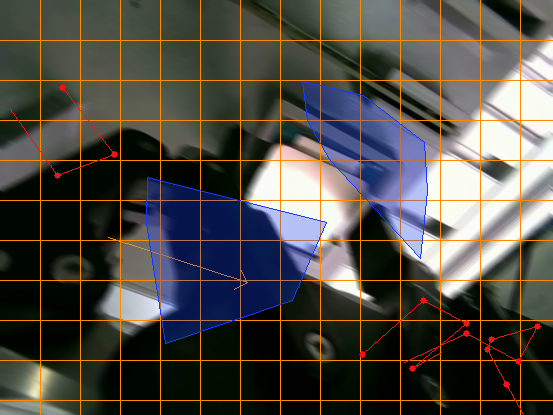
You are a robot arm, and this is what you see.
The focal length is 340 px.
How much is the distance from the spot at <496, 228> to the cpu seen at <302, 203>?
10.7 centimetres

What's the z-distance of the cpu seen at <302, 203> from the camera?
14.4 centimetres

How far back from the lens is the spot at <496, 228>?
17.4 centimetres

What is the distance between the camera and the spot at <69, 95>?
13.5 centimetres

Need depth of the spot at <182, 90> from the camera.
13.4 centimetres

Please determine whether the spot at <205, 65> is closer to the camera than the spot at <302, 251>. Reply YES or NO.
YES

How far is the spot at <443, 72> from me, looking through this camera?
12.8 centimetres

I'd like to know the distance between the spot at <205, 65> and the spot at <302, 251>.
9.1 centimetres

